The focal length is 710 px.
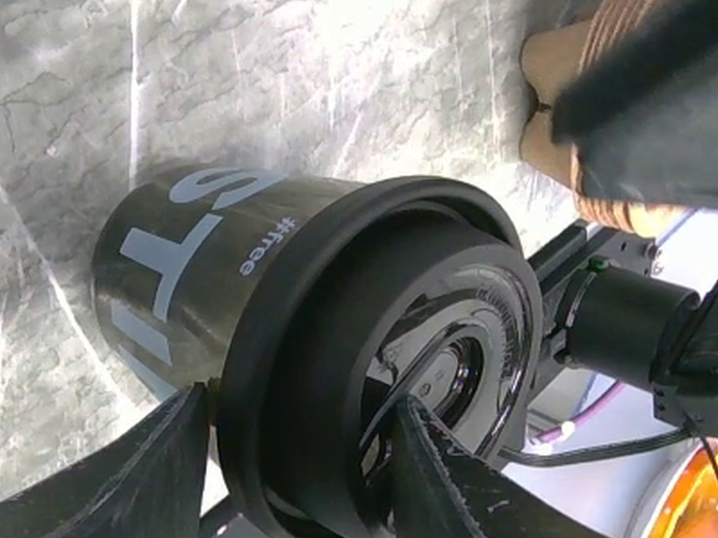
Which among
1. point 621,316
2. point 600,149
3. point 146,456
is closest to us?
point 146,456

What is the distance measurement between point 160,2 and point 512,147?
19.7cm

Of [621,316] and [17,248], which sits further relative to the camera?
[621,316]

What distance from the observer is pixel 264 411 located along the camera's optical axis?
0.129 m

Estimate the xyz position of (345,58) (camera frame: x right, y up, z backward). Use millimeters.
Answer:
(-5, 72, -249)

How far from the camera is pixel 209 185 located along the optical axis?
0.582 feet

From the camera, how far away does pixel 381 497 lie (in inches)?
5.43

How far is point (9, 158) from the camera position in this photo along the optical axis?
0.174m

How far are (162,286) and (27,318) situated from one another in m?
0.054

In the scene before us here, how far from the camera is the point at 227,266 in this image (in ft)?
0.484

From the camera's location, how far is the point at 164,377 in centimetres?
16.3

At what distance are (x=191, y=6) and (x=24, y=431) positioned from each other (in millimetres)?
130

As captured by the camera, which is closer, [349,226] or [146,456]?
[146,456]

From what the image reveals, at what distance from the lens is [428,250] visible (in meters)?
0.135

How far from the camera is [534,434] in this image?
1.536 feet

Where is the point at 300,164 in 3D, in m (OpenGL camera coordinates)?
(-0.020, 0.036, -0.246)

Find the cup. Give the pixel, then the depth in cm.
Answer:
[295,302], 12.6 cm
